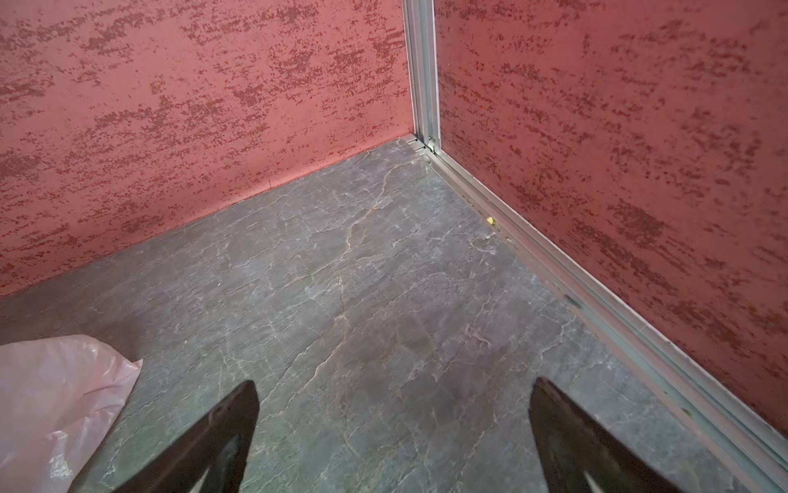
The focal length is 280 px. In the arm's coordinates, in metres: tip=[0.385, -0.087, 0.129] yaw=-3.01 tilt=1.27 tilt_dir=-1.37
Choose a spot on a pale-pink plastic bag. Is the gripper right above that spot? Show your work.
Pale-pink plastic bag: pixel (67, 378)
Spot straight below the gripper: (423, 464)
Offset right in the picture ≈ -0.263 m
Offset up in the picture ≈ 0.051 m
Picture right, in the arm's axes = (cos(yaw), sin(yaw)) = (cos(-3.01), sin(-3.01)) = (-0.991, -0.131)
Picture up, in the arm's axes = (-sin(yaw), cos(yaw)) = (0.131, -0.991)
Move = offset right × picture right + offset up × picture up = -0.263 × (-0.991, -0.131) + 0.051 × (0.131, -0.991) = (0.267, -0.016) m
Target = tip + move = (0.385, -0.087) + (0.267, -0.016) = (0.652, -0.103) m
Length of the move = √(0.267² + (-0.016)²) = 0.267 m
Lined up (within 0.02 m)? 0.267 ≥ 0.02, so no
